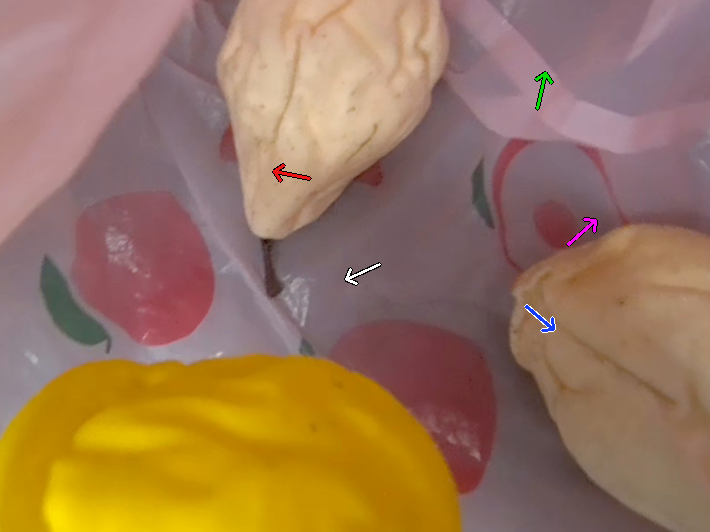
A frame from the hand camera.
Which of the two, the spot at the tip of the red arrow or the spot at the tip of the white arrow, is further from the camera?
the spot at the tip of the white arrow
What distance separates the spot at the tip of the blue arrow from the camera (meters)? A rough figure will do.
0.18 metres
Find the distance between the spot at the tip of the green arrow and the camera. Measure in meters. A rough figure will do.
0.23 metres
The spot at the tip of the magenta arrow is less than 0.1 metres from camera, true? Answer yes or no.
no
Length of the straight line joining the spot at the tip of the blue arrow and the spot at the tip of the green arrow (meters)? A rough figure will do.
0.09 metres
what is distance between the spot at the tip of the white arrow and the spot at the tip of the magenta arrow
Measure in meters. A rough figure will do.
0.08 metres
